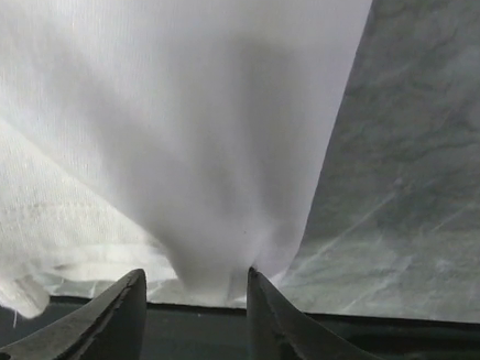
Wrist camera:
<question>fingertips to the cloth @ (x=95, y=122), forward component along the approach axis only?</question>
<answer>Approx. 0.011 meters.</answer>
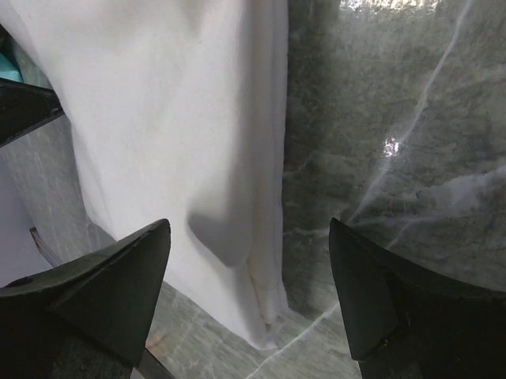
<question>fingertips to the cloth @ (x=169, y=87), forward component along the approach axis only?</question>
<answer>Approx. 0.038 meters.</answer>
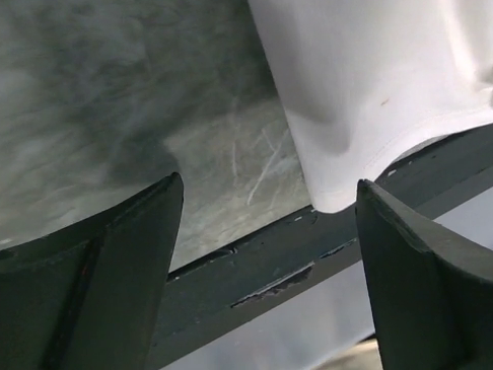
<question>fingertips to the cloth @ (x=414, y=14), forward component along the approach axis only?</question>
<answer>Approx. 0.048 meters.</answer>
